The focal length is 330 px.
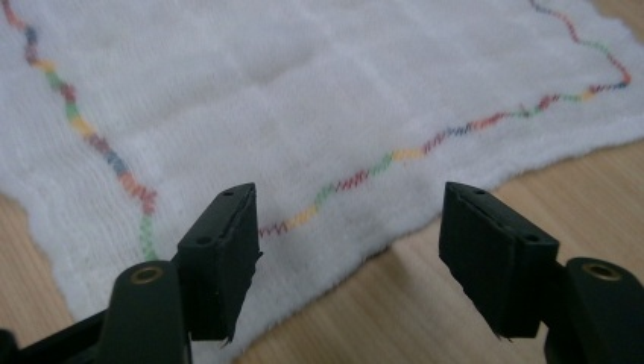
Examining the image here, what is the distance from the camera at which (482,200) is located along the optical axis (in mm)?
82

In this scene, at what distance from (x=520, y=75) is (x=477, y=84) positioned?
26mm

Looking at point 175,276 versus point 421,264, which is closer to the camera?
point 175,276

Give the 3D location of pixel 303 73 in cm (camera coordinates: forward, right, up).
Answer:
(14.6, -0.8, 4.8)

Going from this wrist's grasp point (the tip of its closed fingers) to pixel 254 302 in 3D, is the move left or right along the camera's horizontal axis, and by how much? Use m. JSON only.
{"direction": "left", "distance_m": 0.031}

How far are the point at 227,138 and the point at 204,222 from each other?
0.064 metres

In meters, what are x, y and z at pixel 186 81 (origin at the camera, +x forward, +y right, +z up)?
(0.137, -0.057, 0.042)

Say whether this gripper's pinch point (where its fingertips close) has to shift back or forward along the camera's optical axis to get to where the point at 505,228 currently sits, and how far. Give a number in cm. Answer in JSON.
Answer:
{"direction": "back", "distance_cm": 4.3}

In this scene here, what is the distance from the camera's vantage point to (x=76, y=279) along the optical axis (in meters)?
0.106

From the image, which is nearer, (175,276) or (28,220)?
(175,276)

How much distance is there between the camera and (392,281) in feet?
0.388

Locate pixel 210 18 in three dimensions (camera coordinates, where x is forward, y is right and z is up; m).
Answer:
(0.151, -0.051, 0.075)

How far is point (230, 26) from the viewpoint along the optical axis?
0.151 metres

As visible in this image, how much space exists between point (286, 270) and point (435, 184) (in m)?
0.068

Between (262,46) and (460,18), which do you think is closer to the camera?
(262,46)

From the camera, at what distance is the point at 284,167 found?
12.9 cm

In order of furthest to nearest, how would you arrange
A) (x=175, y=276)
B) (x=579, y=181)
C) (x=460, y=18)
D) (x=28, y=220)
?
(x=460, y=18) > (x=579, y=181) > (x=28, y=220) > (x=175, y=276)

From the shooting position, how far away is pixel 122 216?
11.5 centimetres

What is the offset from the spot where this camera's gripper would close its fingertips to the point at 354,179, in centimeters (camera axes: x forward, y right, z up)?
(1.8, 0.4, 0.7)

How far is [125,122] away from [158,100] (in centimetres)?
1.5

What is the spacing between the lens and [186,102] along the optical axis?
0.134 m

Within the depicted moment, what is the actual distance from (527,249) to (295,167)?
0.279 feet

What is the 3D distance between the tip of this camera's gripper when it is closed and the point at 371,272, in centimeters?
2.8

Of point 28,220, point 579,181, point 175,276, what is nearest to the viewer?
point 175,276

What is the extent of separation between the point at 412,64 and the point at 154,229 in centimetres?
13.1

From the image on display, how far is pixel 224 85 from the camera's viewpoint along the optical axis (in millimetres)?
139

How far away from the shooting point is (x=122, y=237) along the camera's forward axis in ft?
0.369
